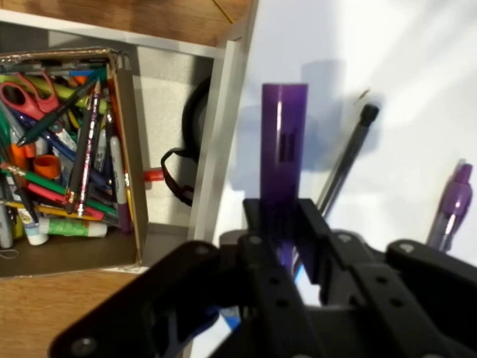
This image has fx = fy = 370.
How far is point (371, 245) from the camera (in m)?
0.23
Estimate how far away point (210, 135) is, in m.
0.39
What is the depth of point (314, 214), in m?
0.15
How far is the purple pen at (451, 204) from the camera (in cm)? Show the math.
True span ~ 1.6 cm
Endpoints: (440, 200), (467, 211)
Span in the image = sqrt((467 - 440)**2 + (211 - 200)**2) = 29 px
Distance from the camera = focal length * true span / span in the image = 370 * 1.6 / 29 = 20.4 cm
